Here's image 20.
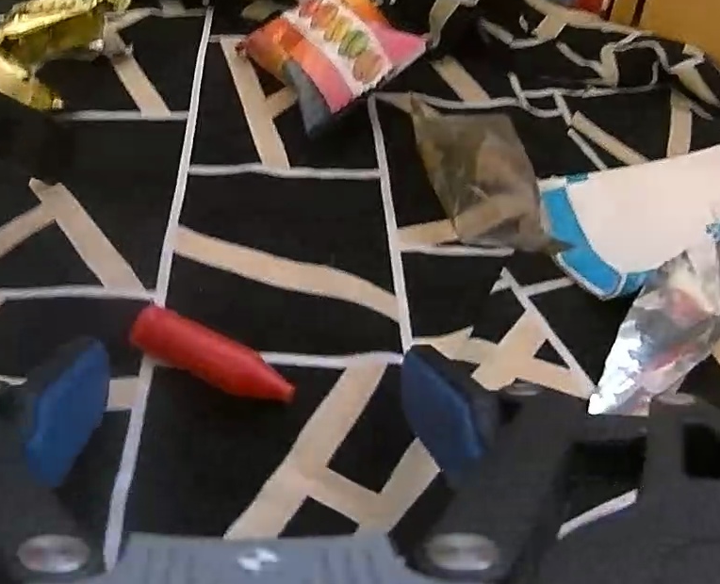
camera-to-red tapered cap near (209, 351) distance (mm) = 168
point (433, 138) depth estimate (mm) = 228
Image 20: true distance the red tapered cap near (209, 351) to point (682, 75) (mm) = 243
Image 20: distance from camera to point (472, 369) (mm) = 185
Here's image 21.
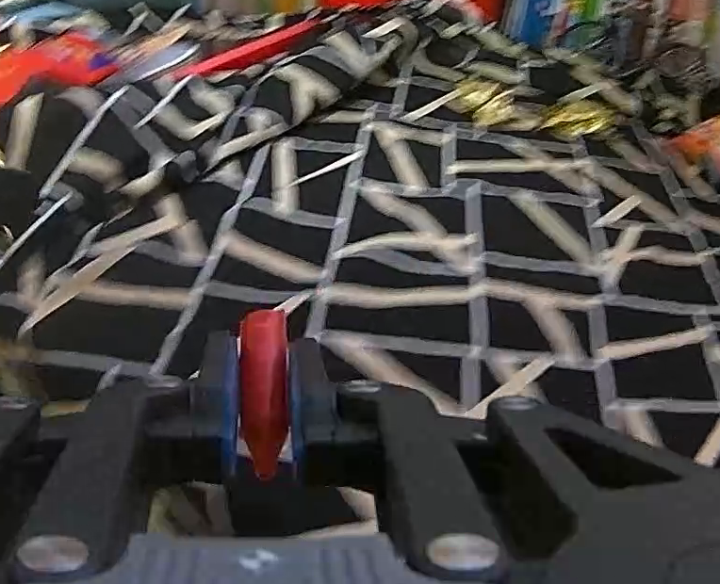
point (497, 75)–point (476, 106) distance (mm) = 91
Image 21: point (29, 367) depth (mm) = 341
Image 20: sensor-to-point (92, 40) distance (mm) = 266
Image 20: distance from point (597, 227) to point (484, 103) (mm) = 84
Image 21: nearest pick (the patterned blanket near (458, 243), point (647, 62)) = patterned blanket near (458, 243)
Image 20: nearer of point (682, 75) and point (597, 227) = point (597, 227)
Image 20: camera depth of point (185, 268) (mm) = 198
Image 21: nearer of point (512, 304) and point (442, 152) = point (512, 304)
